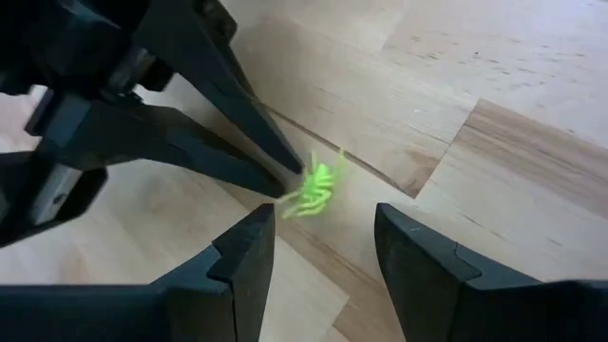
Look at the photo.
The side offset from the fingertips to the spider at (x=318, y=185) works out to 0.4 centimetres left.
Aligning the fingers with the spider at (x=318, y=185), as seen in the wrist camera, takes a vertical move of 0.4 centimetres up.
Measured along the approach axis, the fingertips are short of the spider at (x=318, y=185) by 2.4 centimetres.
